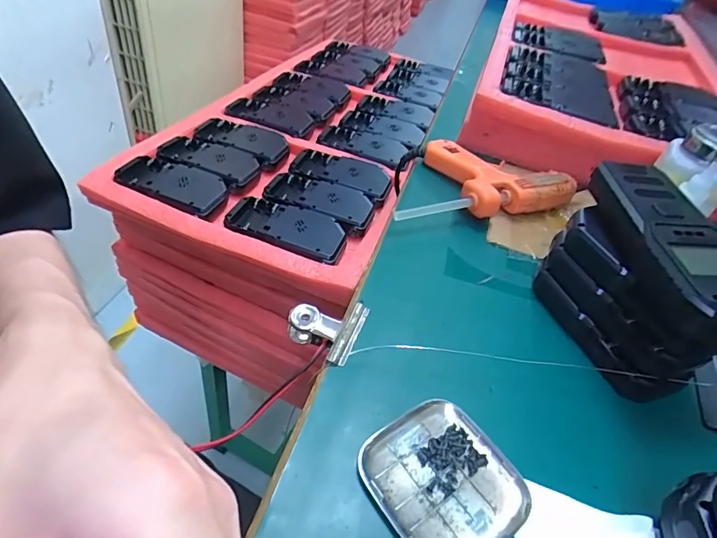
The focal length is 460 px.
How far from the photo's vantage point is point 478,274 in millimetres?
349

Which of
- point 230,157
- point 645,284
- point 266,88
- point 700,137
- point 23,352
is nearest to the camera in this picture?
point 23,352

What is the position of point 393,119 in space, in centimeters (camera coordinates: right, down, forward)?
(4.9, -21.2, 64.5)

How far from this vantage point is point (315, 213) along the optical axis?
45.9 cm

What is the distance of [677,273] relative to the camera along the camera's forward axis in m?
0.244

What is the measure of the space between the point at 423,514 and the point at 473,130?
15.19 inches

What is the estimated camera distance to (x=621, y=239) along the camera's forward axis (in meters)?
0.286

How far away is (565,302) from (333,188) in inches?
10.77

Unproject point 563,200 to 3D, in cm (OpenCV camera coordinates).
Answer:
(18.6, -6.2, 41.3)

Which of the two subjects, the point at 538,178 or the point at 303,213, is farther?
the point at 303,213

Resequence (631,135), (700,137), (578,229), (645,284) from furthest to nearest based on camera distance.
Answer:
(631,135)
(700,137)
(578,229)
(645,284)

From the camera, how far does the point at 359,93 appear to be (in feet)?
2.293

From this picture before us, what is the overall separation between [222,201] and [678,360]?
0.395 metres

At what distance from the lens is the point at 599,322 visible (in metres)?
0.297

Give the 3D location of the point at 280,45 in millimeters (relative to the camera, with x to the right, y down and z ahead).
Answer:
(-266, -764, 1561)

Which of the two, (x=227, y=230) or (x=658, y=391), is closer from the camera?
(x=658, y=391)

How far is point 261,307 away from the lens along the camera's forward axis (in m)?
0.489

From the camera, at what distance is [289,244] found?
0.418 metres

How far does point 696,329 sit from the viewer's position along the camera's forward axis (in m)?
0.243

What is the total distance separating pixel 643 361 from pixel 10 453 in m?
0.305

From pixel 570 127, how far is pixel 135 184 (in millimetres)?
430

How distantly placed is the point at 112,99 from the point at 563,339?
40.53 inches

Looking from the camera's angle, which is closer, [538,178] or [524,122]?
[538,178]
